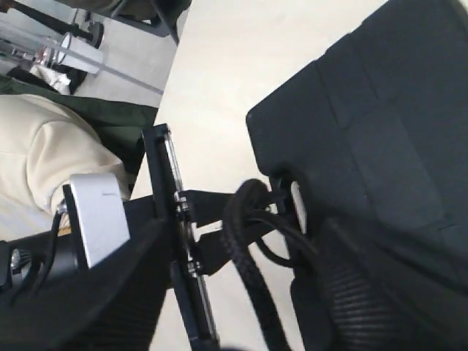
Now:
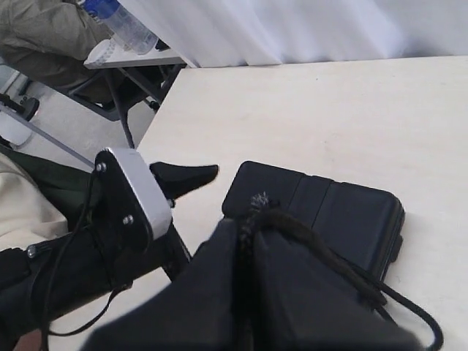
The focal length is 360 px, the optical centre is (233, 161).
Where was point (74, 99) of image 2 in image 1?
[120, 20]
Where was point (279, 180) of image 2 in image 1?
[316, 113]
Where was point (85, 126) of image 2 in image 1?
[148, 44]
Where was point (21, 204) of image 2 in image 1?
[75, 151]
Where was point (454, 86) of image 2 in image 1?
out of view
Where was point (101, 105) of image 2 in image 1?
[149, 22]
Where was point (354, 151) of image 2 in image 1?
hidden
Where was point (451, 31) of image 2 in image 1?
out of view
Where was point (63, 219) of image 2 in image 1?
[119, 162]
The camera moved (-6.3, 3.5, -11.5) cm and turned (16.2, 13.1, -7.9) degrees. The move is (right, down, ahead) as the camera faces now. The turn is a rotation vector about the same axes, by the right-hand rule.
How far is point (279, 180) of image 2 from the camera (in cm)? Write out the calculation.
Same point in image 1: (316, 113)
Lens distortion: small
Without the rotation = (316, 113) rotated by (-16.2, -13.1, 7.9) degrees = (231, 222)
Shift in x = 231 − 279 = -48 px
Pixels from centre = 231 − 233 = -2 px
Depth = (focal length × move right − pixels from centre × move ahead) ÷ shift = (360 × (-6.3) − (-2) × (-11.5)) ÷ (-48) = (-2268 − 23) ÷ (-48) = -2291 ÷ (-48) = 47.7 cm
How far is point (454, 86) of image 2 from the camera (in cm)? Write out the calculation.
Same point in image 1: out of view, so can't triangulate
Depth ≈ 47.3 cm
